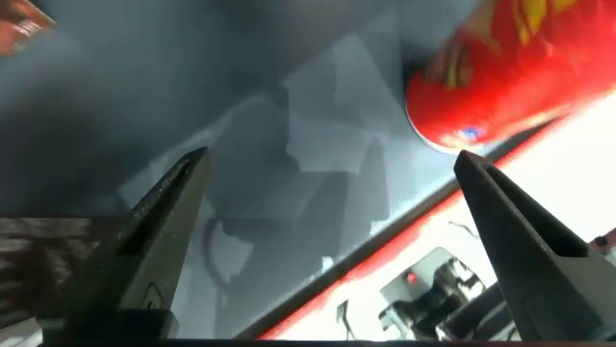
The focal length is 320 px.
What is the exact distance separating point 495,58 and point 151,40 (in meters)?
0.206

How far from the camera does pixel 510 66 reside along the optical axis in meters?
0.116

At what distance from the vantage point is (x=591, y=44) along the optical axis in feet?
0.292

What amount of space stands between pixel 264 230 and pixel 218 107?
8.6cm

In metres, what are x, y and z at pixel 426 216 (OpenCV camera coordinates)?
(0.077, 0.024, 0.204)

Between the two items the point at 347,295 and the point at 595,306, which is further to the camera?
the point at 347,295

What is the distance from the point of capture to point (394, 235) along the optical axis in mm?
202

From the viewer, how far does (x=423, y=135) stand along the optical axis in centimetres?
20.3

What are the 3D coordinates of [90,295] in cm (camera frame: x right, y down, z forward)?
(-4.6, 2.4, 6.6)

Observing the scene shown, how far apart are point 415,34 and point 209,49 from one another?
0.140 meters

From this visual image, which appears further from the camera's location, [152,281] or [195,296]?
[195,296]

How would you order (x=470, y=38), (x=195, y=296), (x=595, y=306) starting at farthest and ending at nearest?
(x=195, y=296)
(x=470, y=38)
(x=595, y=306)

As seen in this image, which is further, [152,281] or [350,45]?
[350,45]

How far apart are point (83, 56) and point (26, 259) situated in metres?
0.157

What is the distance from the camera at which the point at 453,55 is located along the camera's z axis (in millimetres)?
148

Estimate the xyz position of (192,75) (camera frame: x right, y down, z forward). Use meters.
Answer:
(-0.077, -0.069, 0.210)

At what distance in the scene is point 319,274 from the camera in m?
0.198

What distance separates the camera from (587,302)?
6.5 cm

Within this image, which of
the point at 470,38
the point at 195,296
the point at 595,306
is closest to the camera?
the point at 595,306

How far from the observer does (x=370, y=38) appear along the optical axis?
0.702 ft

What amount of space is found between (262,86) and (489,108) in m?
0.134

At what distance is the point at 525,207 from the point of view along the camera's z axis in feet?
0.304

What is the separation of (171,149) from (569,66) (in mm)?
201
